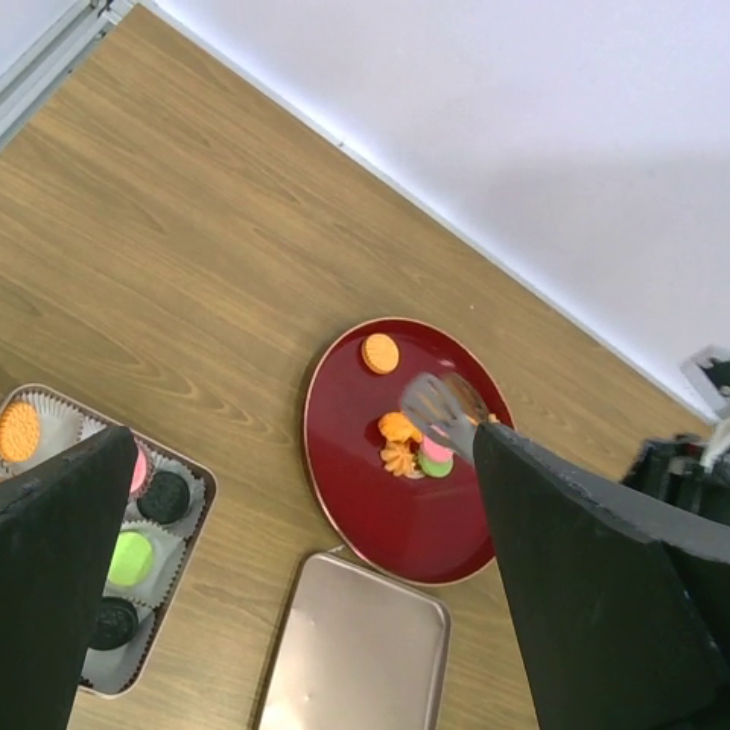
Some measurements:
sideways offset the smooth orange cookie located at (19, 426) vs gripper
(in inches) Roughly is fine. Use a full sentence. The lateral offset of the smooth orange cookie located at (19, 426) from the gripper fingertips is 9 inches left.
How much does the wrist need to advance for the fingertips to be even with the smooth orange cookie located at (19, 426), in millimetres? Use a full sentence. To be level with the smooth orange cookie located at (19, 426), the gripper must still advance 179 millimetres.
